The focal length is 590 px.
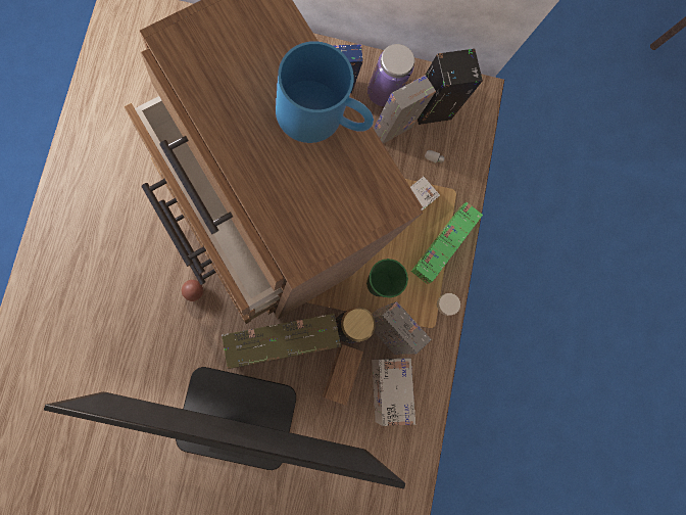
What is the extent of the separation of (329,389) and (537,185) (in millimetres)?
1348

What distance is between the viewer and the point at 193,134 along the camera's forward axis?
28.37 inches

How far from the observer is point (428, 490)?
1.224 metres

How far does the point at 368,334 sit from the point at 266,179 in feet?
1.666

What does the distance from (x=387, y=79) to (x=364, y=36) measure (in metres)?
0.289

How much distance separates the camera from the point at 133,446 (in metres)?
1.156

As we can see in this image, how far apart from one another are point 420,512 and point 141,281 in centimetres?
73.9

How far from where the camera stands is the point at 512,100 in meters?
2.236

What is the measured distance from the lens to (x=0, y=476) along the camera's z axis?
3.647 ft

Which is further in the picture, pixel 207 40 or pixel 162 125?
pixel 162 125

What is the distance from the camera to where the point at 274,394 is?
3.943 ft

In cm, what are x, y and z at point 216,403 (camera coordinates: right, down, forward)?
(-25.4, 29.4, 118.3)

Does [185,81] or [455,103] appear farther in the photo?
[455,103]

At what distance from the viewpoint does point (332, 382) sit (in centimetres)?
118.5

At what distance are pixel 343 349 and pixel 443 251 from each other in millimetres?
298

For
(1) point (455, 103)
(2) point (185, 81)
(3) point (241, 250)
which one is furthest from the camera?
(1) point (455, 103)

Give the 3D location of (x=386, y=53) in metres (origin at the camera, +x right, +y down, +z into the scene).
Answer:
(0.087, -0.411, 1.208)

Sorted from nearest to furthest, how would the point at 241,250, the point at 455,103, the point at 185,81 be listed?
the point at 185,81, the point at 241,250, the point at 455,103

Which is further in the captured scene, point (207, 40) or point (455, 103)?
point (455, 103)

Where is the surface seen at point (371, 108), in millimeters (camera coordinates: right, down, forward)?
(62, -335, 1346)

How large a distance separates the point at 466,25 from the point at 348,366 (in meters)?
0.791

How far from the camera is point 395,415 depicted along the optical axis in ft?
3.823

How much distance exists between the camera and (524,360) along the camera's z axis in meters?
2.077
